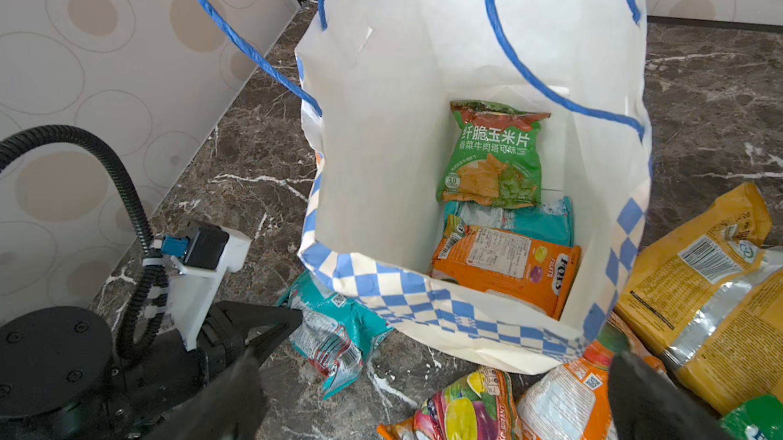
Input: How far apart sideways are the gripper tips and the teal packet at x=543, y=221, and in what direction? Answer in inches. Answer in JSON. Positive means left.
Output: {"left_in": -4.7}
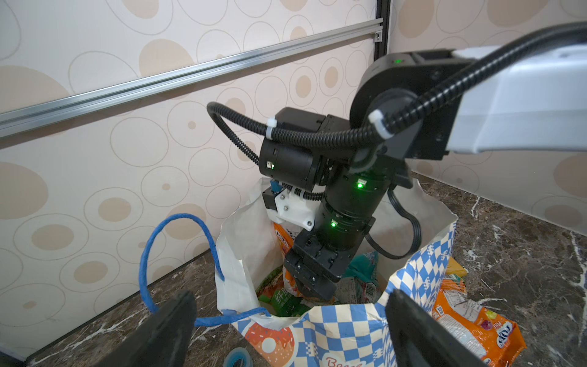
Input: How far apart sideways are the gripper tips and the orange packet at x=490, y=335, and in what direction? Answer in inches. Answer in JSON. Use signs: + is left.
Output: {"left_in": -12.0}
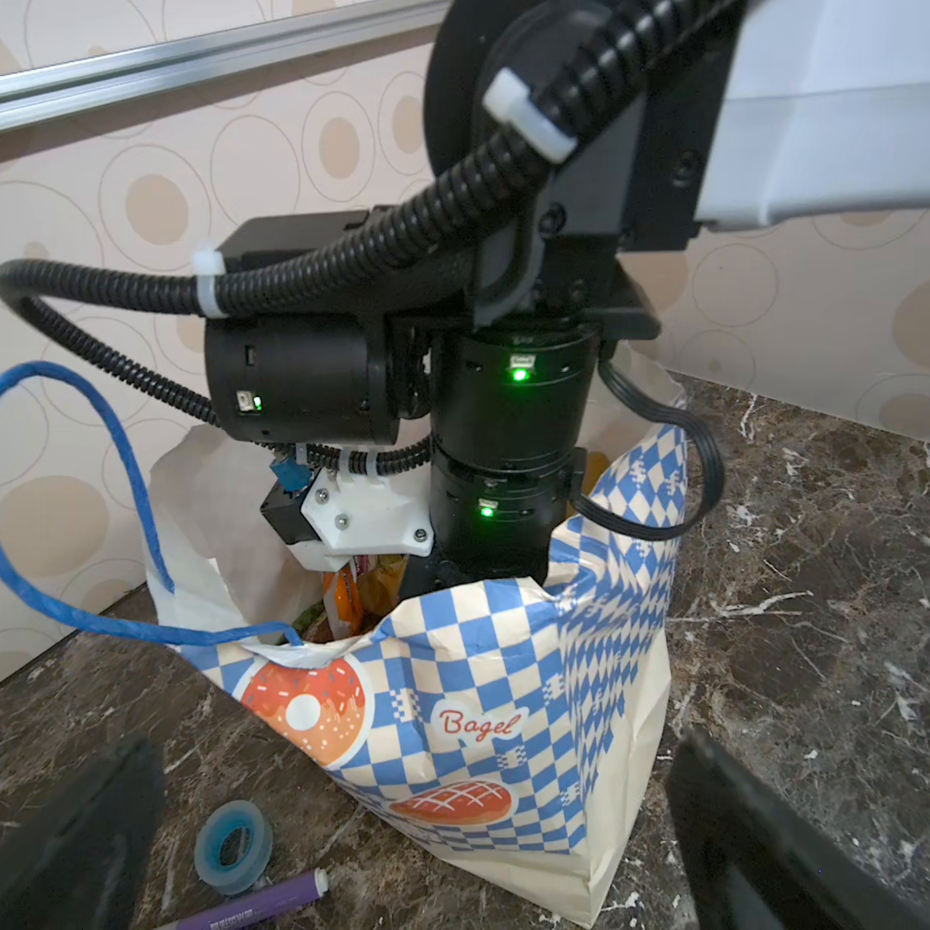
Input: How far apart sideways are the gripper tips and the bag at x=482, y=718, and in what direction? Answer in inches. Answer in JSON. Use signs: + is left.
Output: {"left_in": -0.9}
